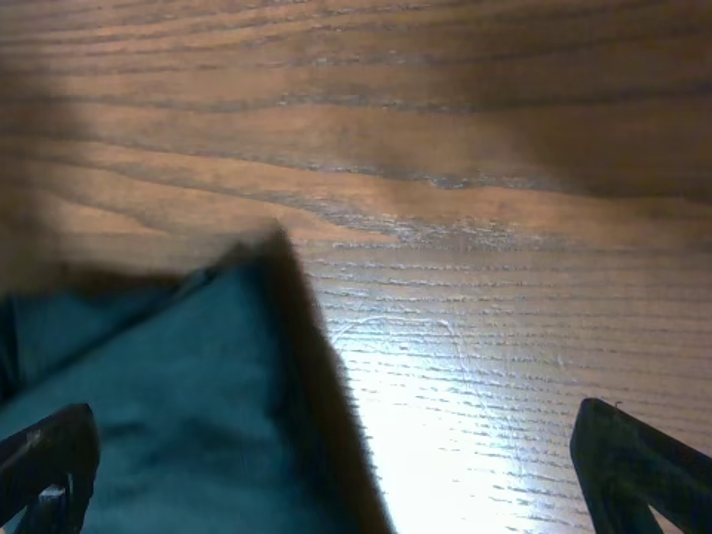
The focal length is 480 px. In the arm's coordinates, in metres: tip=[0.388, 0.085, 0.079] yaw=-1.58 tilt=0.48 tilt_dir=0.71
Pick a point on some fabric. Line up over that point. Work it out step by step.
Fabric: at (172, 356)
Spot straight below the gripper: (409, 341)
Gap right in the image ≈ -0.098 m
Gap up in the image ≈ -0.012 m
Image right, in the arm's axes = (cos(yaw), sin(yaw)) = (cos(-1.58), sin(-1.58)) = (-0.009, -1.000)
Image up, in the arm's axes = (-sin(yaw), cos(yaw)) = (1.000, -0.009)
Move = gap right * image right + gap up * image up = -0.098 * (-0.009, -1.000) + (-0.012) * (1.000, -0.009) = (-0.011, 0.098) m
New position = tip + move = (0.388, 0.085) + (-0.011, 0.098) = (0.377, 0.183) m
Distance to move = sqrt((-0.011)^2 + 0.098^2) = 0.099 m
Already lined up (within 0.02 m)? 0.099 >= 0.02, so no
